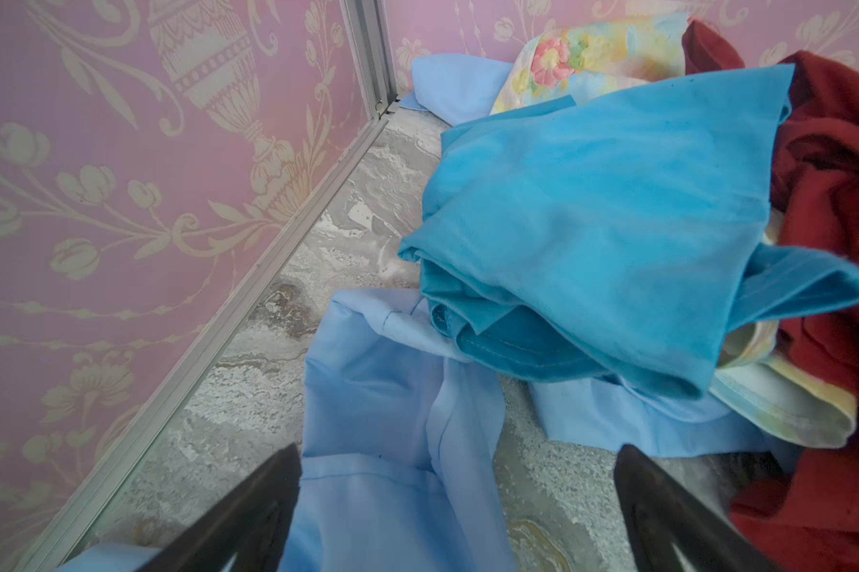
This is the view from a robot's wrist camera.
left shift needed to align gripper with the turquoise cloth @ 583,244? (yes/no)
No.

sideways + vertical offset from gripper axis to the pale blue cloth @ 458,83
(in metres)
It's 0.007m to the right and 0.107m up.

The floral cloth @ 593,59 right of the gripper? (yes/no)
Yes.

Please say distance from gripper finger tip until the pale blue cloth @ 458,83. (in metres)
approx 0.377m

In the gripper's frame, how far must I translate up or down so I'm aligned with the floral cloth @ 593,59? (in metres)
The gripper should go 0.123m up.

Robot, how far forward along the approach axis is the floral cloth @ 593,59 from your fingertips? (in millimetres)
The floral cloth @ 593,59: 298mm.

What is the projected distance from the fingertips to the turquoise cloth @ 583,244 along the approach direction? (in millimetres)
That'd be 71mm.

